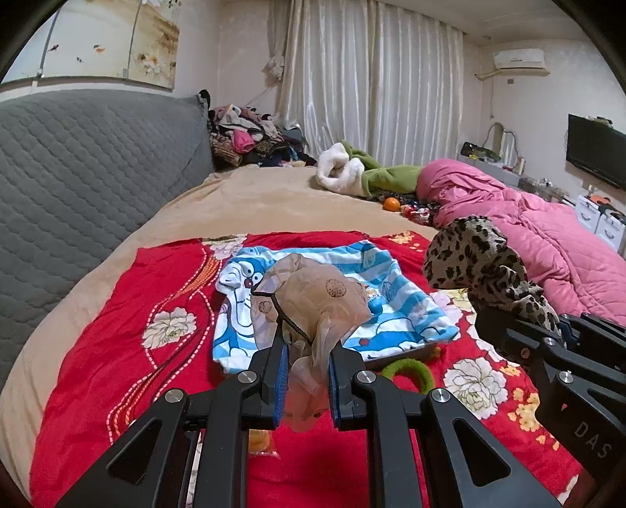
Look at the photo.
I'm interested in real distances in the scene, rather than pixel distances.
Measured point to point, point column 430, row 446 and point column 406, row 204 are 96 centimetres apart.
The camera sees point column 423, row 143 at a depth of 240 centimetres.
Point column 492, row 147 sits 231 centimetres from the camera.
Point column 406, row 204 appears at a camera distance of 89 centimetres.
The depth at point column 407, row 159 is 250 centimetres.
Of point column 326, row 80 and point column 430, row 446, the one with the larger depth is point column 326, row 80.
